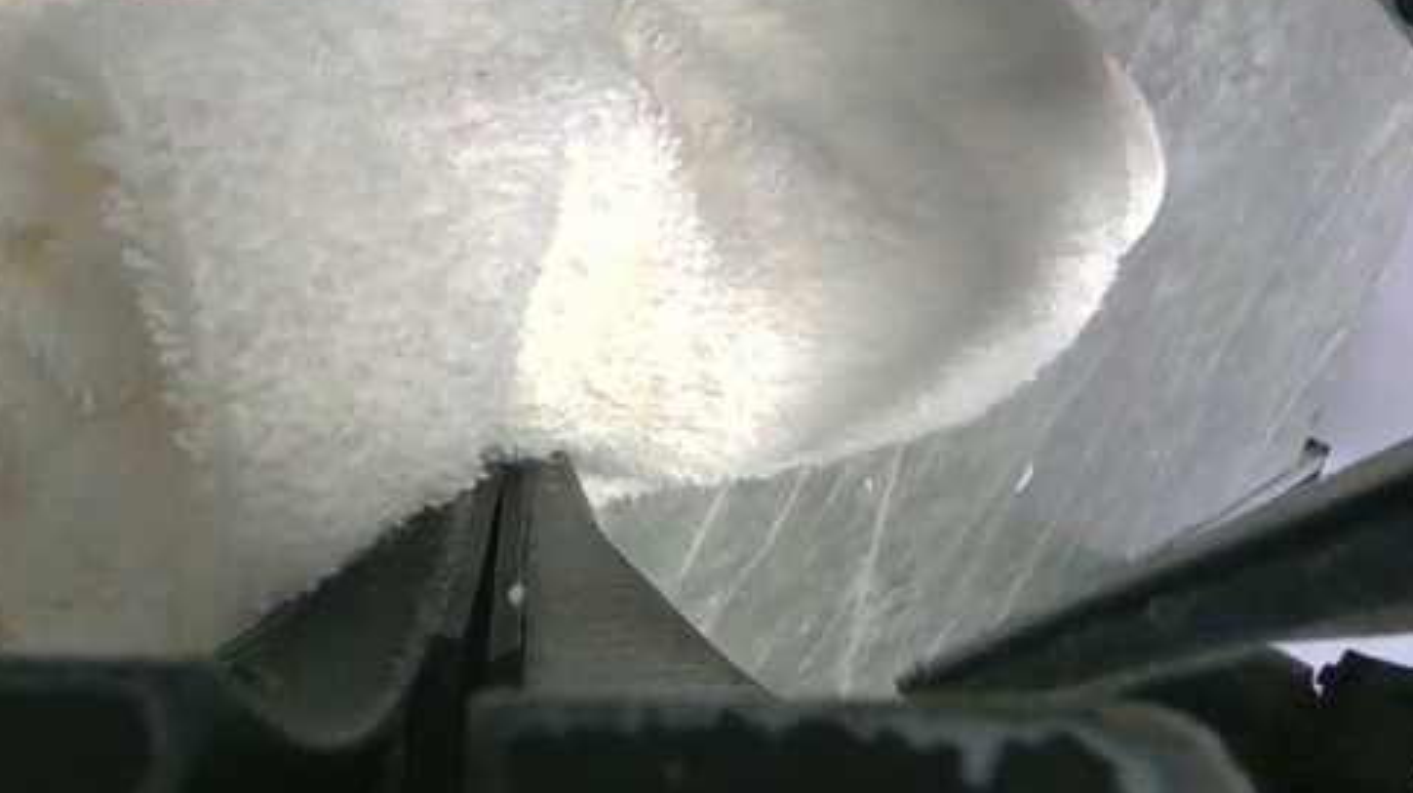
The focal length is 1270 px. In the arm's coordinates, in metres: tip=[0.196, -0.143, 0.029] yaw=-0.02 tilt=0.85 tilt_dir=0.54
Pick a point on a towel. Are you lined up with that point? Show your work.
Towel: at (179, 206)
Where the gripper would land if it went straight down: (363, 350)
Offset right in the image ≈ -0.043 m
Offset up in the image ≈ 0.047 m
Image right, in the arm's axes = (cos(yaw), sin(yaw)) = (cos(-0.02), sin(-0.02)) = (1.000, -0.020)
Image up, in the arm's axes = (-sin(yaw), cos(yaw)) = (0.020, 1.000)
Move = offset right * image right + offset up * image up = -0.043 * (1.000, -0.020) + 0.047 * (0.020, 1.000) = (-0.042, 0.048) m
Goal = tip + move = (0.196, -0.143) + (-0.042, 0.048) = (0.154, -0.095) m
Distance to move = sqrt((-0.042)^2 + 0.048^2) = 0.064 m
Lined up (within 0.02 m)? 0.064 >= 0.02, so no
